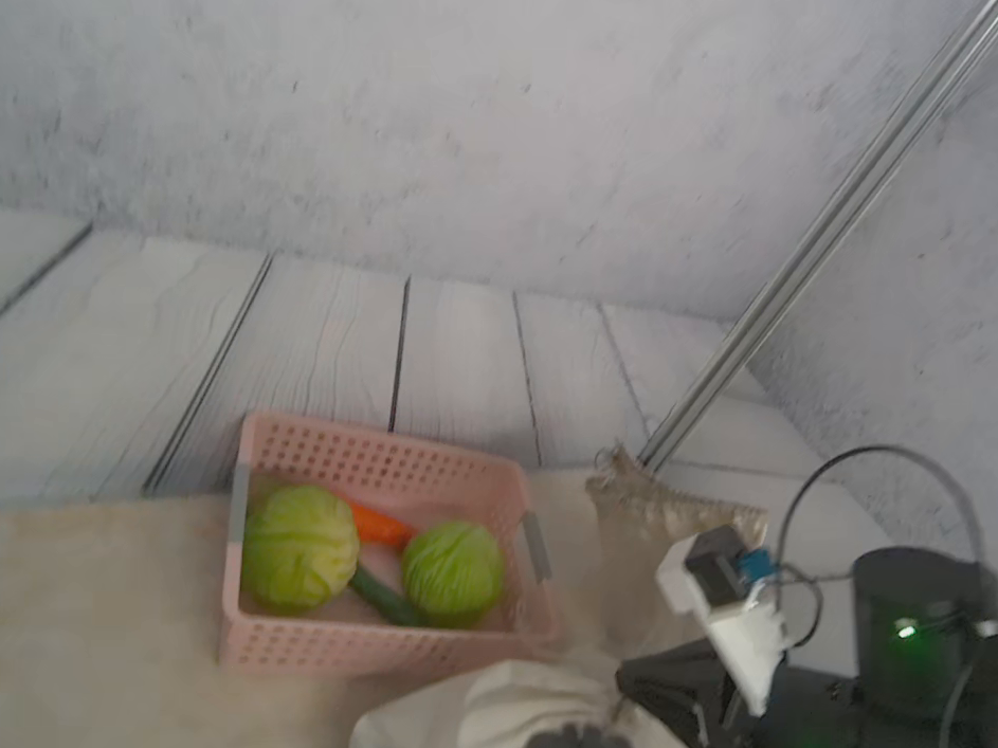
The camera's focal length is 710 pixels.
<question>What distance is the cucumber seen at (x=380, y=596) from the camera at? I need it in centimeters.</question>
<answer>The camera is 64.3 cm from the cucumber seen at (x=380, y=596).</answer>
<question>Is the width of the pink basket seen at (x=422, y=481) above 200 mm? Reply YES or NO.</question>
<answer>YES</answer>
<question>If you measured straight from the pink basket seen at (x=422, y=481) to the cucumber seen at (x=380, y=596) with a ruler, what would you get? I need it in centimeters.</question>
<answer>That's roughly 13.7 cm.</answer>
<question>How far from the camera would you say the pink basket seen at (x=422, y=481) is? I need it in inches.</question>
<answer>It's about 29.7 in away.</answer>
